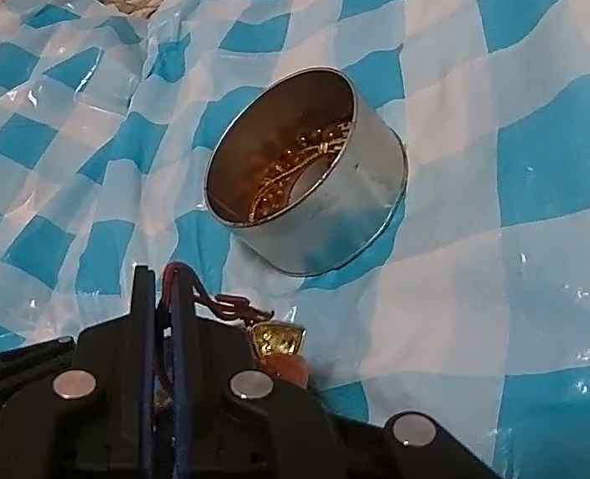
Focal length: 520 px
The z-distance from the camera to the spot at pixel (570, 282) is 162 millimeters.
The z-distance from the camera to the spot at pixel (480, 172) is 210 millimeters.
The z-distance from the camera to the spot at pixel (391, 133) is 258 millimeters.
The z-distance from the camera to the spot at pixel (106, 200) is 372 millimeters.
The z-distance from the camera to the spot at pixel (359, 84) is 311 millimeters.
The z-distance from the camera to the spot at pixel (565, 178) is 177 millimeters.
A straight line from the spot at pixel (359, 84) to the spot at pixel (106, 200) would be 206 millimeters long.
